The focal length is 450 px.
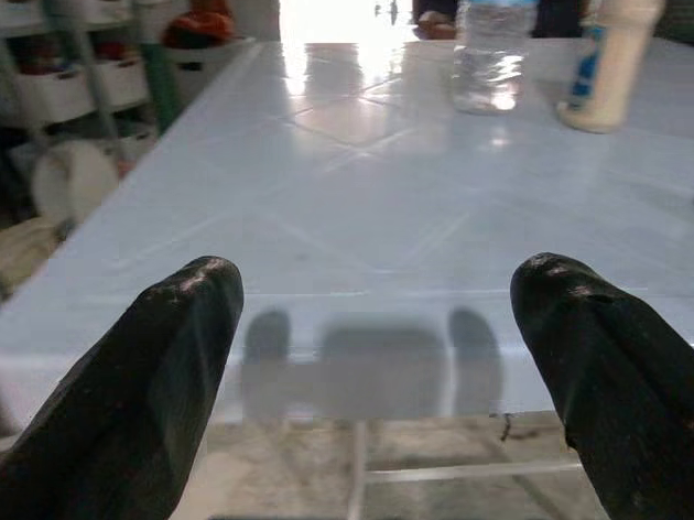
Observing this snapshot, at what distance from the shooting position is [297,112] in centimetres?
43.2

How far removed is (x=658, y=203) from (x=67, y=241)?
342 millimetres

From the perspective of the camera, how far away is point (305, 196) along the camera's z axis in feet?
0.927

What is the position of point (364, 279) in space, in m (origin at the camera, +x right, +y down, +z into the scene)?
(0.008, 0.009, 0.211)

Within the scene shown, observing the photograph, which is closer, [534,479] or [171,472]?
[171,472]

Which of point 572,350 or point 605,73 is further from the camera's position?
point 605,73

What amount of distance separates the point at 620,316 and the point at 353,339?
11.8cm

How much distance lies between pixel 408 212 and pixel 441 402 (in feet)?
0.392

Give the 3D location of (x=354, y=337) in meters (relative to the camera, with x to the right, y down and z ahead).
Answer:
(0.003, 0.031, 0.181)

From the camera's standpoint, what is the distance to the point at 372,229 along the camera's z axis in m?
0.248

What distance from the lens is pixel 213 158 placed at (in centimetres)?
33.6

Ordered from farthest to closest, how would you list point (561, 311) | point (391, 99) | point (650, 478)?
point (391, 99), point (561, 311), point (650, 478)

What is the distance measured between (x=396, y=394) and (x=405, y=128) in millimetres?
272

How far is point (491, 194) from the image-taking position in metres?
0.285

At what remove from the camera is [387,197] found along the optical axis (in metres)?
0.281

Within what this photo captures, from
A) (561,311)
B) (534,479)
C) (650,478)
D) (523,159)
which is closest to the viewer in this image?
(650,478)

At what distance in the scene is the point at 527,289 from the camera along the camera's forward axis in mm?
96

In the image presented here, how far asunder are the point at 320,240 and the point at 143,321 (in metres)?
0.170

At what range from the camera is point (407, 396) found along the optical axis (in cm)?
18.0

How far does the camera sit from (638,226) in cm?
25.3

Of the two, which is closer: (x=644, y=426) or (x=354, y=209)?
(x=644, y=426)

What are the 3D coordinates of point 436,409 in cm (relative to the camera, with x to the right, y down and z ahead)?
(3.6, 6.0, 18.3)

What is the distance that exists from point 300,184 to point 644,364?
0.831ft
